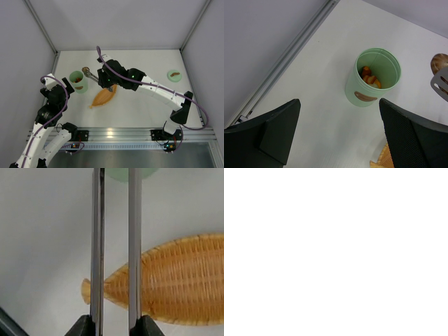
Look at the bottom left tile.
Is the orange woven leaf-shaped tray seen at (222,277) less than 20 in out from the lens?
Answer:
Yes
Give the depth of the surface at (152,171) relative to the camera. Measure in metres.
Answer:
It's roughly 0.435 m from the lens.
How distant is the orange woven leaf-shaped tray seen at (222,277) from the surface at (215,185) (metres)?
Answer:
I get 0.120 m.
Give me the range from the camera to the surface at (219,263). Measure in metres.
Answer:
0.390 m or so.
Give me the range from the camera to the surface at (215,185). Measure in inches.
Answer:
Estimated at 16.4 in.
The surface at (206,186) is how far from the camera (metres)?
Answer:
0.419 m, roughly.
